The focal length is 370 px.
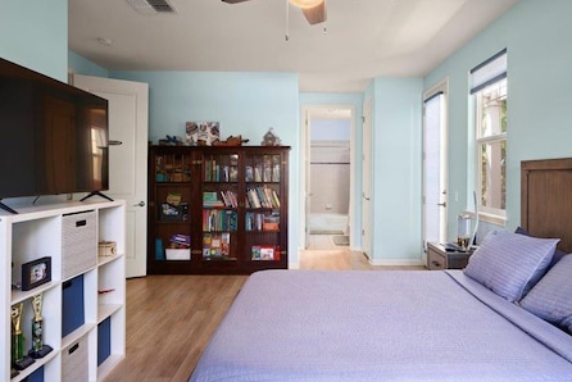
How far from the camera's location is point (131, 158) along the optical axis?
14.5ft

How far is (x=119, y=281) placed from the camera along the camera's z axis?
2.56m

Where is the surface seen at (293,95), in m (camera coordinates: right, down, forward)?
(0.10, -1.26, 4.77)

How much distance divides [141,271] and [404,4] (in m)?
3.97

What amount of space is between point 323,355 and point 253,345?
0.27m

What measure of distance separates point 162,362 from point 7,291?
1.18m

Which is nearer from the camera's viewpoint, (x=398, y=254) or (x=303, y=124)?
(x=398, y=254)

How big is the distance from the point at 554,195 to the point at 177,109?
4241mm

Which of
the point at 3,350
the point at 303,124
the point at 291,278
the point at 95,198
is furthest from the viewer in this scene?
the point at 303,124

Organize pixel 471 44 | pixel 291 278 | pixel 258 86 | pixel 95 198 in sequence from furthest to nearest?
pixel 258 86, pixel 471 44, pixel 95 198, pixel 291 278

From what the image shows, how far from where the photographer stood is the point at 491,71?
314 centimetres

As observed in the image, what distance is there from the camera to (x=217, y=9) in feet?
9.69

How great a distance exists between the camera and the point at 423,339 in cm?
142

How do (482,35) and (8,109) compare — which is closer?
(8,109)

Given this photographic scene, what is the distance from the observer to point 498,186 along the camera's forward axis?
3162 mm

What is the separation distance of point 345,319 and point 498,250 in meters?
1.12

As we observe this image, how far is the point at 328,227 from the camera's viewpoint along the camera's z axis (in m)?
7.95

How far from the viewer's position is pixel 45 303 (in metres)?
1.89

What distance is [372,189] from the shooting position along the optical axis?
4955 mm

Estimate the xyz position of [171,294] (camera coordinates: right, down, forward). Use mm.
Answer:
(-1148, 1039, 3849)

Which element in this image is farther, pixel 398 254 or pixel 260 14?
pixel 398 254

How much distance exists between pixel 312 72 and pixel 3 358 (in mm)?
4097

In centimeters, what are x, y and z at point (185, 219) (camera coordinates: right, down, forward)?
(-124, 35, 468)
